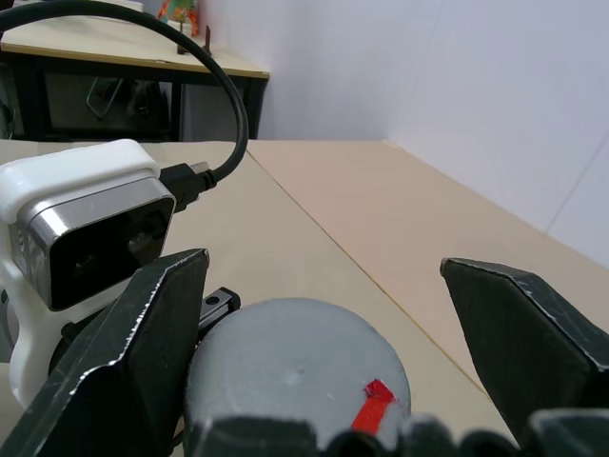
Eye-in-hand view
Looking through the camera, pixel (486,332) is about 8.1 cm away.
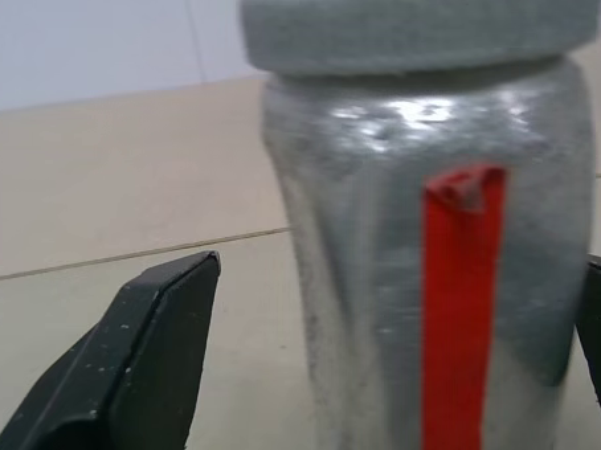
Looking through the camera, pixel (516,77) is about 6.1 cm away.
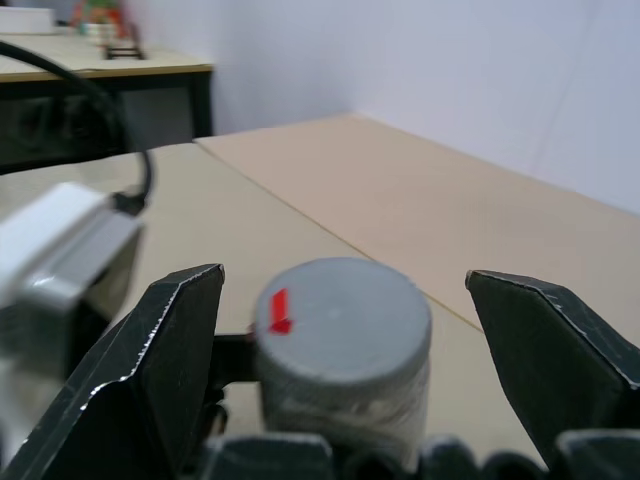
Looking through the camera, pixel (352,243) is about 41.7 cm away.
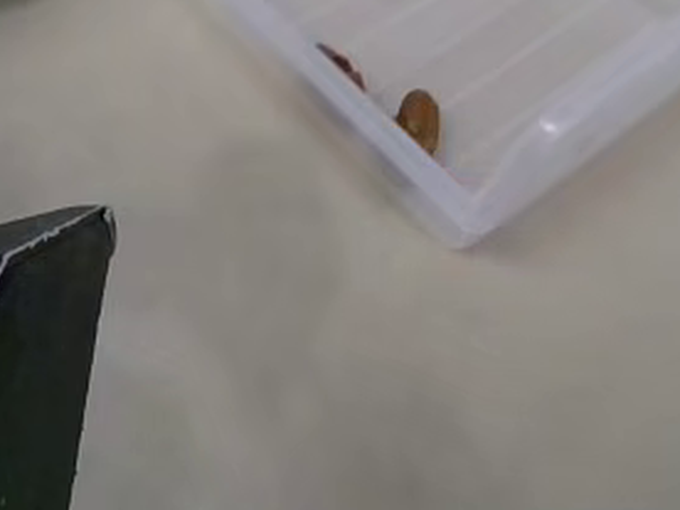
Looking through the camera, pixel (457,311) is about 19.2 cm away.
